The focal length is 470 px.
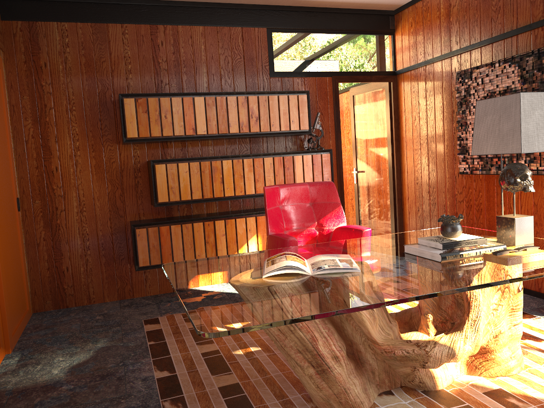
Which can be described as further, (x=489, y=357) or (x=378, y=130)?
(x=378, y=130)

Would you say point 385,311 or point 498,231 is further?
point 498,231

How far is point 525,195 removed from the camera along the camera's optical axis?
11.5ft

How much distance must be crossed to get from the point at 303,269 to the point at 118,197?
2.55 metres

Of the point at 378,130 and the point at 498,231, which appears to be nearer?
the point at 498,231

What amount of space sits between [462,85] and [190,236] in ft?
8.57

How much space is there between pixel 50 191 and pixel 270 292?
2842 mm

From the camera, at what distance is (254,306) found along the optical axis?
64.3 inches

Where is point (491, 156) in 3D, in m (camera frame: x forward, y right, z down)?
(3.70, 1.73, -0.37)

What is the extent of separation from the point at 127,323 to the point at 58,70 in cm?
213

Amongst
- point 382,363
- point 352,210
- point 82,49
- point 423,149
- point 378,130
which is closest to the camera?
point 382,363

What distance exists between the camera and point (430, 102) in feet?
14.6

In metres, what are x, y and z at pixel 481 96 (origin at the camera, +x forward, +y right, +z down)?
(3.75, 1.67, -0.85)

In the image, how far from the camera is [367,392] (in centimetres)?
214

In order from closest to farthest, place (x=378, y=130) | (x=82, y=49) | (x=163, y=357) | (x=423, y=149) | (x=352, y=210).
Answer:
(x=163, y=357), (x=82, y=49), (x=423, y=149), (x=378, y=130), (x=352, y=210)

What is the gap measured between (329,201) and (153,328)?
1.56 meters

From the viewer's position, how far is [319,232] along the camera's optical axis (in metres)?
3.45

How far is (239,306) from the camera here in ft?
5.41

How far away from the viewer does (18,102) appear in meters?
3.79

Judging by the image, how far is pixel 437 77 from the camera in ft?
14.1

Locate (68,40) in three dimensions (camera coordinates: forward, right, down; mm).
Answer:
(3883, -1679, -1351)

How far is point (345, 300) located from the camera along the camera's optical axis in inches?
64.2

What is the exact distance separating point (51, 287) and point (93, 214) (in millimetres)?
694
